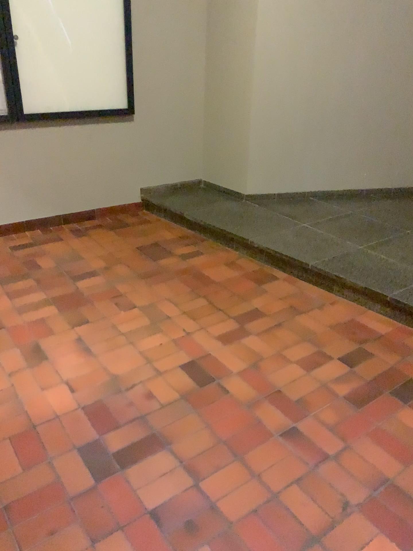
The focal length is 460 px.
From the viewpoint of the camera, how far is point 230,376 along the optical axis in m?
2.23

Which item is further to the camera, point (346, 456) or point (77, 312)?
point (77, 312)

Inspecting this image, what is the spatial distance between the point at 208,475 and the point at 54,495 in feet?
1.82

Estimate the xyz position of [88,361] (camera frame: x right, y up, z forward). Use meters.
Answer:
(-0.59, -0.46, 2.29)

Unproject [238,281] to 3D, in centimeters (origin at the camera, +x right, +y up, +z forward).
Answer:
(22, -8, 309)

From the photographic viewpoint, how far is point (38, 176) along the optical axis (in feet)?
12.1

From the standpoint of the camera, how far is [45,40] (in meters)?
3.34

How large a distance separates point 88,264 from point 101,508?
1963 millimetres

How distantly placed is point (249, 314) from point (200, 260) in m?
0.79

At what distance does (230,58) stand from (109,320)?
259 cm

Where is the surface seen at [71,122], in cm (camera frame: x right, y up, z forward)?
(-108, 118, 367)

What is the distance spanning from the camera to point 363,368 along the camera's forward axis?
2.29 meters

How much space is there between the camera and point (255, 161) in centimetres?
408

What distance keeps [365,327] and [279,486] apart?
1258mm

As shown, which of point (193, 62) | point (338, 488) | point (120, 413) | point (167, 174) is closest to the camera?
point (338, 488)

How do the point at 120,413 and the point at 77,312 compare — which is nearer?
the point at 120,413

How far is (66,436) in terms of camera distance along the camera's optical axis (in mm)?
1845

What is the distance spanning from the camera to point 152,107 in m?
4.06

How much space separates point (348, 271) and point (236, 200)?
1497mm

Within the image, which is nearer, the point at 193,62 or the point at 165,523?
the point at 165,523

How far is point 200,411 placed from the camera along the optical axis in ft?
6.59

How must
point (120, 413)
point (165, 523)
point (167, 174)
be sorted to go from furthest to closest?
point (167, 174) → point (120, 413) → point (165, 523)

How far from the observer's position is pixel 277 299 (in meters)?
2.90
